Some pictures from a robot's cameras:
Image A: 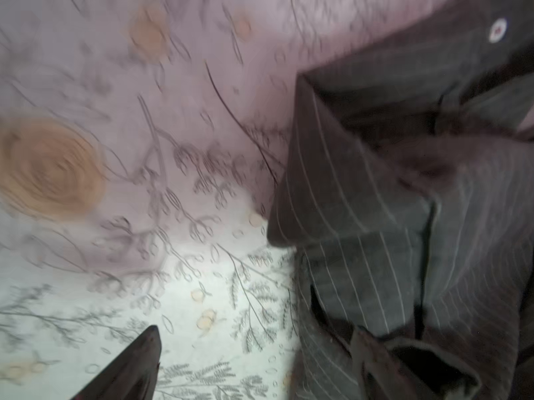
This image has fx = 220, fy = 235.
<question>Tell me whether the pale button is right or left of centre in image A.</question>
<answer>Right.</answer>
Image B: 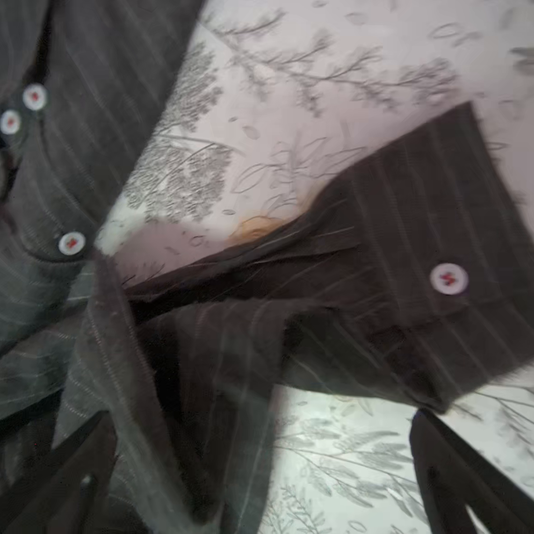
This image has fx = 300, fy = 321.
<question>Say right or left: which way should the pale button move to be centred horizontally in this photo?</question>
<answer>Left.</answer>
